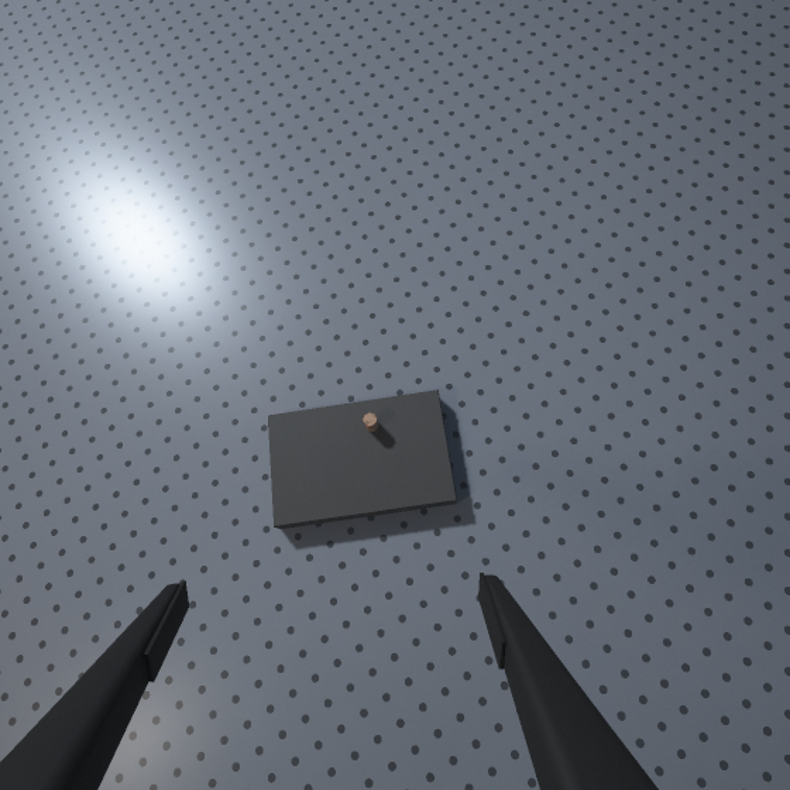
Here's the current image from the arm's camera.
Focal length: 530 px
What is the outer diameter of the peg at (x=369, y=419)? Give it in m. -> 0.006
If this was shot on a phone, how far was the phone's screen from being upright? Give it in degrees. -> 71
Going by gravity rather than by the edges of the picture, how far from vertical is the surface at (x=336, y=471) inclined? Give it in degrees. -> 90
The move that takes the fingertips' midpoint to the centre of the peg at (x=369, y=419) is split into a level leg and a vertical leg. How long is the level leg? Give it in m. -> 0.072
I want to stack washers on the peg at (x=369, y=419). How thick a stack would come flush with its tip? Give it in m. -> 0.010
